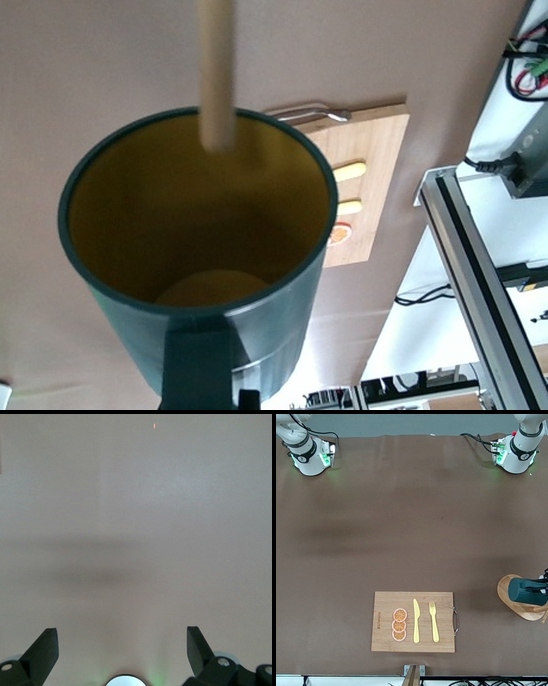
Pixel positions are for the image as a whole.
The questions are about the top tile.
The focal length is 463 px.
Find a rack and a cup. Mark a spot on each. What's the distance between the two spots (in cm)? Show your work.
Rack: at (218, 57), depth ≈ 39.1 cm
Cup: at (194, 271), depth ≈ 21.8 cm
Offset across the image ≈ 17.7 cm
Depth offset = 39.1 - 21.8 = 17.3 cm
Total distance = sqrt(offset across the image^2 + depth offset^2) = sqrt(17.7^2 + 17.3^2) = 24.8 cm
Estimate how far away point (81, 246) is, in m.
0.14
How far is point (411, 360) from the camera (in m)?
1.46
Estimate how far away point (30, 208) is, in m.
0.55
